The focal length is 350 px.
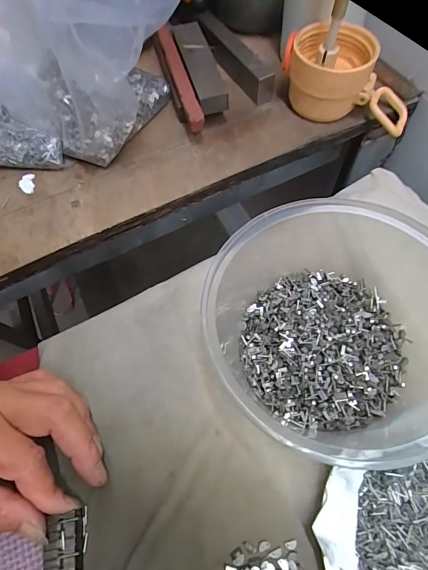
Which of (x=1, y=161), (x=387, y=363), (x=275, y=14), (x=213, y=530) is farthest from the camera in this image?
(x=275, y=14)

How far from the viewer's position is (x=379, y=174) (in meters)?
0.308

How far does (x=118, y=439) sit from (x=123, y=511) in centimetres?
3.8

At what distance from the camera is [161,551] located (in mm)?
191

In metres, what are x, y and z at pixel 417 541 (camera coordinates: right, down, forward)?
(0.106, 0.134, 0.184)

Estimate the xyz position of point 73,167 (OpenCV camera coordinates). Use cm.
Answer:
(-11.7, -9.7, 29.3)

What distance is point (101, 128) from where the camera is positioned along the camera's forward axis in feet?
0.901

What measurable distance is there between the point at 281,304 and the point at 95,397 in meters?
0.137

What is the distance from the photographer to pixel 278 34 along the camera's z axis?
1.161ft

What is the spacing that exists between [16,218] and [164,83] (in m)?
0.171

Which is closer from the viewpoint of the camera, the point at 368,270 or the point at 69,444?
the point at 69,444

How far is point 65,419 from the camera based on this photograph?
19.5 centimetres

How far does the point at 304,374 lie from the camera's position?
220 millimetres

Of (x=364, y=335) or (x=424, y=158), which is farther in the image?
(x=424, y=158)

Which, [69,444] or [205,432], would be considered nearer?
[69,444]

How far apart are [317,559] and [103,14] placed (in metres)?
0.310

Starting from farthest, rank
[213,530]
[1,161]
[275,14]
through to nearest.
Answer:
[275,14], [1,161], [213,530]

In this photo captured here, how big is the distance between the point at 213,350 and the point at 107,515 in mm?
118

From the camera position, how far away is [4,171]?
295 millimetres

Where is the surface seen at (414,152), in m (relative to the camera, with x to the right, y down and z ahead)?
(0.201, -0.133, 0.354)

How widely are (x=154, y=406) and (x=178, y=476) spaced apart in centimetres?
4.3

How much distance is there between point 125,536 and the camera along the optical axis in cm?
19.6

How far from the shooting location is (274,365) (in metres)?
0.229
